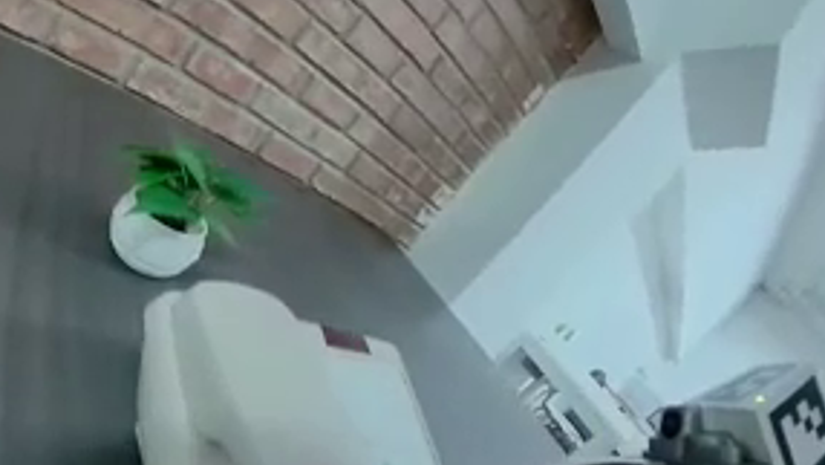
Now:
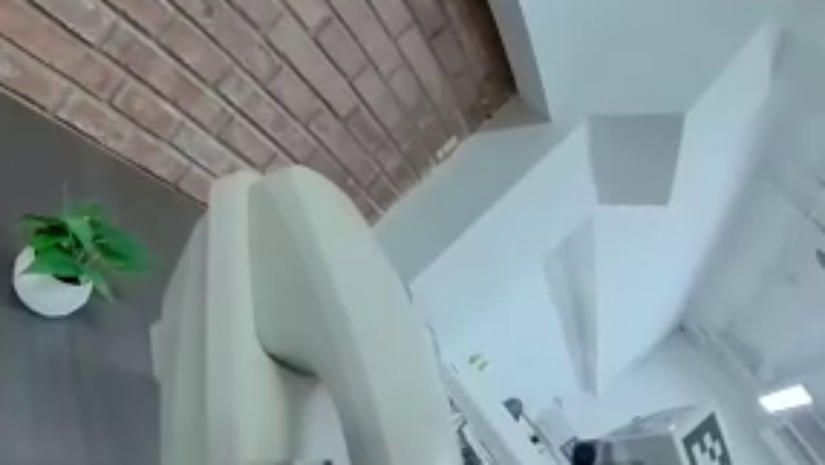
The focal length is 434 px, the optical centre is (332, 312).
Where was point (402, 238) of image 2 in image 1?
[490, 200]
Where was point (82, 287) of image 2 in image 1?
[193, 234]
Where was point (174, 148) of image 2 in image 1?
[253, 114]
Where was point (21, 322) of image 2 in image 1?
[122, 277]
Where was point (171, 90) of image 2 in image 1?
[247, 50]
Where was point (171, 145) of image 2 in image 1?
[250, 111]
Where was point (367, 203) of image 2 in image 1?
[453, 163]
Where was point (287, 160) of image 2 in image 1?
[370, 120]
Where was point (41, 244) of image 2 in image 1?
[146, 182]
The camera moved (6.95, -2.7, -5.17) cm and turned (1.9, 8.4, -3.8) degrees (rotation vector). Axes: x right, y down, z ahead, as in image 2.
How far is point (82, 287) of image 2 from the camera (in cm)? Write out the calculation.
Match in image 1: (193, 234)
Lens distortion: too large to triangulate
Depth by eye ≈ 31.0 cm
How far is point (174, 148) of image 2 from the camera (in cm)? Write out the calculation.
Match in image 1: (253, 114)
Lens distortion: too large to triangulate
Depth by eye ≈ 68.7 cm
